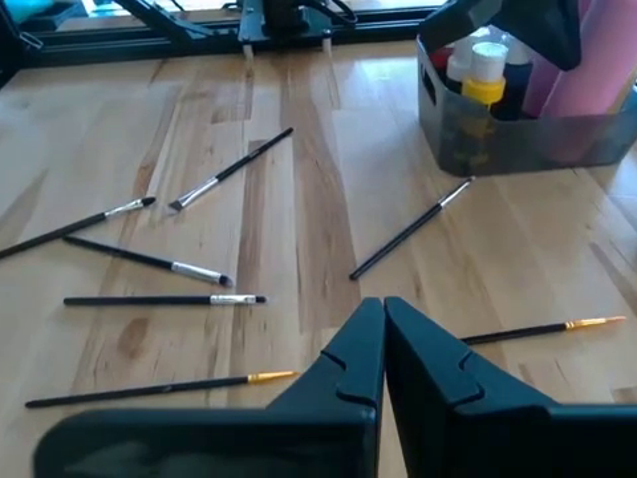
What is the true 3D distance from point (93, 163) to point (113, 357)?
22.9 centimeters.
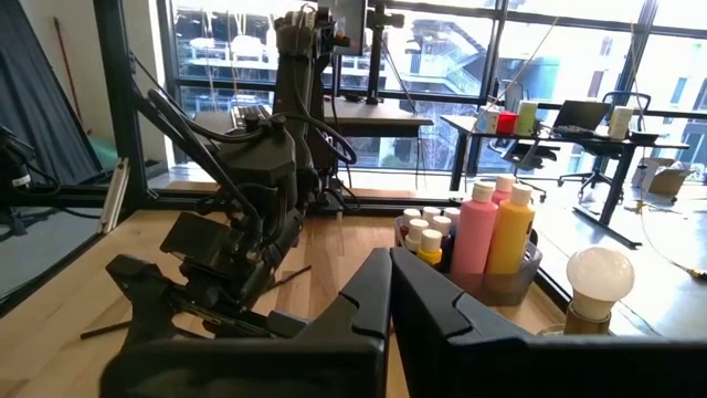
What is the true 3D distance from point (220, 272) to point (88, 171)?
333.6 centimeters.
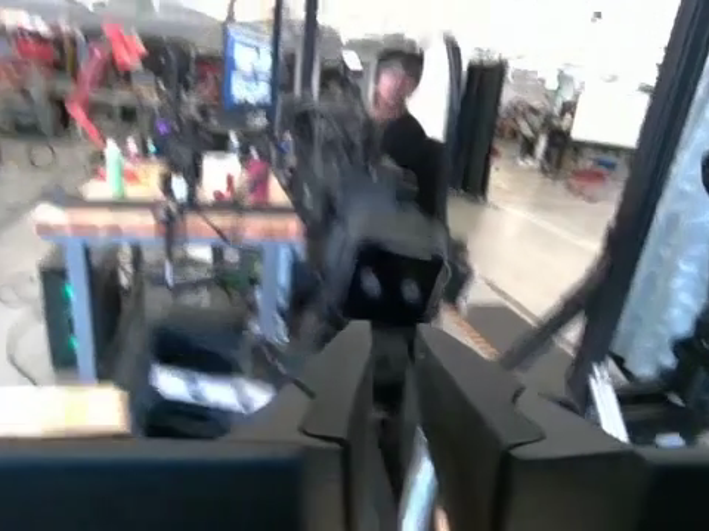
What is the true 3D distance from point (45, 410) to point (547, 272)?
372.5 centimeters.
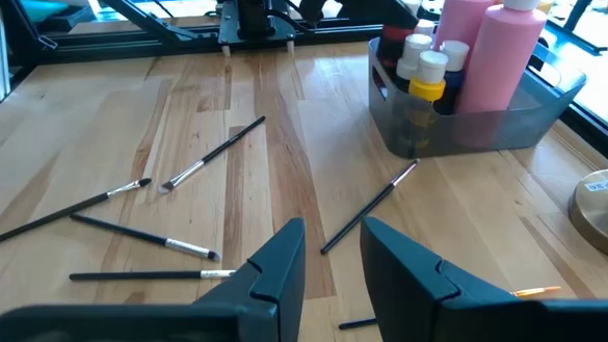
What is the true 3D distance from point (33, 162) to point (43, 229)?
10.9 centimeters.
